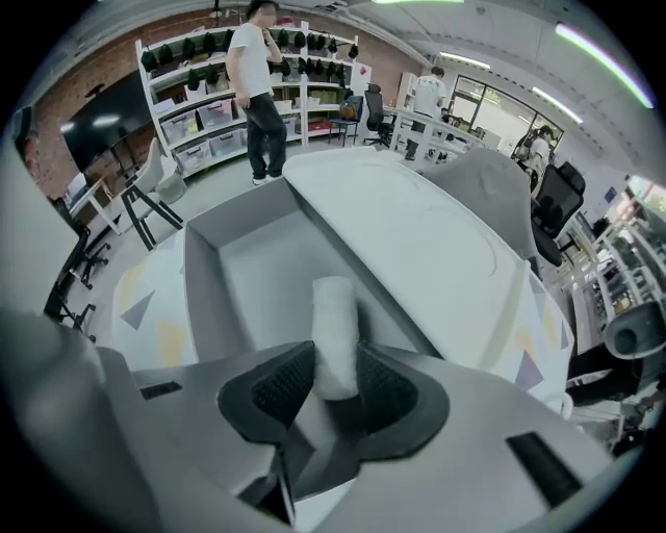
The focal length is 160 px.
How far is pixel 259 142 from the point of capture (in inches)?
46.83

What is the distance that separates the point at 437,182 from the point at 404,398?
671mm

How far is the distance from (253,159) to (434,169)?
1633 millimetres

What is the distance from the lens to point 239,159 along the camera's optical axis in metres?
1.903

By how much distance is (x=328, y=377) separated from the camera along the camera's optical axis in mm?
79

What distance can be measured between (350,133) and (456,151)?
7.023ft

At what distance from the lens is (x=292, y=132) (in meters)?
2.068

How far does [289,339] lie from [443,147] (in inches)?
78.35

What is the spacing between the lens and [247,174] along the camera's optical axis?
1.660 meters

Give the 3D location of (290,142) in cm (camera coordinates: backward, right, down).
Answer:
(-235.5, -79.3, -224.7)

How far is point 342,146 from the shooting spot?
2320 millimetres

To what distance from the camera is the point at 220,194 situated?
1431 millimetres

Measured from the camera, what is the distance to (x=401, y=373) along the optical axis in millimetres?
49

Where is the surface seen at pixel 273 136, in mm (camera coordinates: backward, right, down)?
(-1065, -523, -1102)

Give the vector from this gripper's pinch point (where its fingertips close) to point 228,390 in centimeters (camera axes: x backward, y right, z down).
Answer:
(6.9, -2.7, -1.3)

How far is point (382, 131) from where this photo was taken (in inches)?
86.07

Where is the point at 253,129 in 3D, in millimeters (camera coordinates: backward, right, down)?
(-1070, -740, -1248)

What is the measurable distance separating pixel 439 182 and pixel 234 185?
1956 millimetres

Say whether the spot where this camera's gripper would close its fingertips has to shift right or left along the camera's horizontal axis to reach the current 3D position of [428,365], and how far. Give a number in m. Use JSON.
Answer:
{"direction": "right", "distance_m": 0.044}
